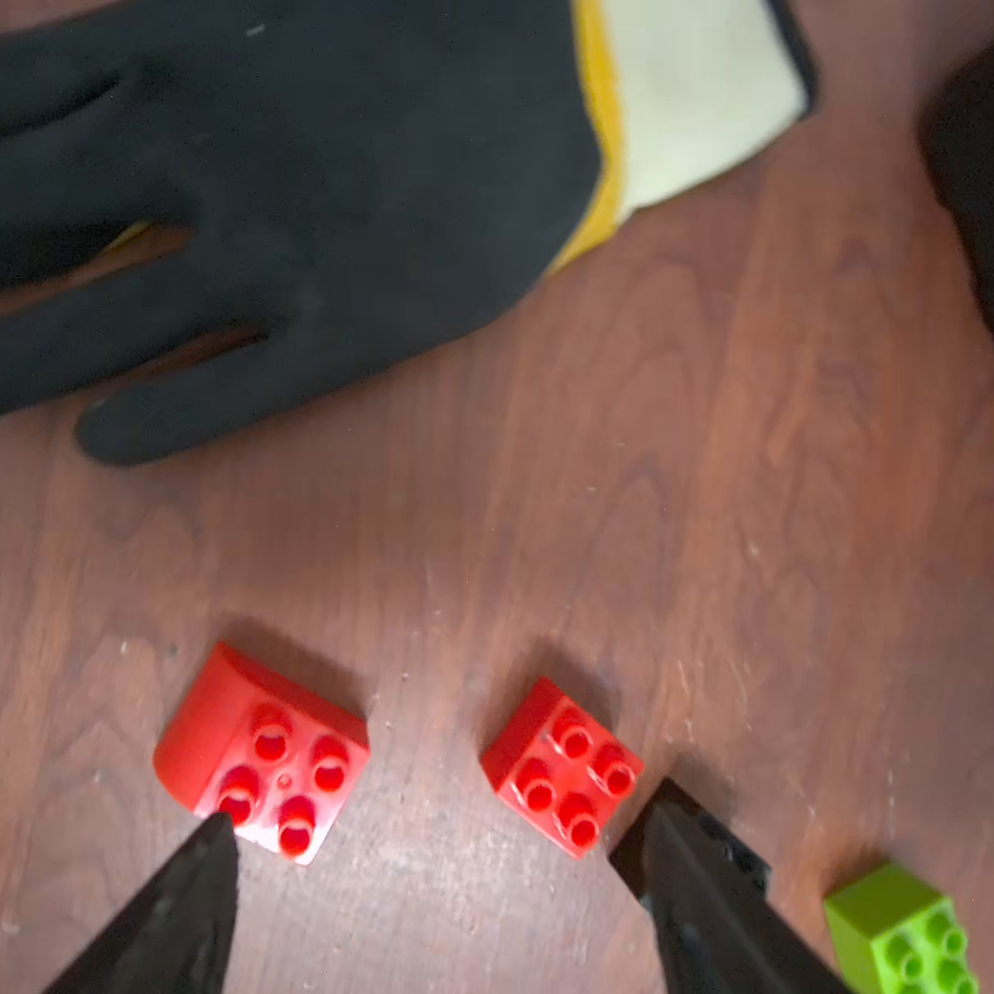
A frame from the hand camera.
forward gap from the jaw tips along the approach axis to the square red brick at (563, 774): 0.044 m
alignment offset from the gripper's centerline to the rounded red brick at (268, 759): left 0.043 m; down 0.021 m
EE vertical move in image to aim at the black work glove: up
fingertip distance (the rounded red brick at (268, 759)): 0.057 m
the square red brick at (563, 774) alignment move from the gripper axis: right 0.032 m; down 0.042 m
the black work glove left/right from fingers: left 0.034 m
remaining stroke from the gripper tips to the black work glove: 0.094 m
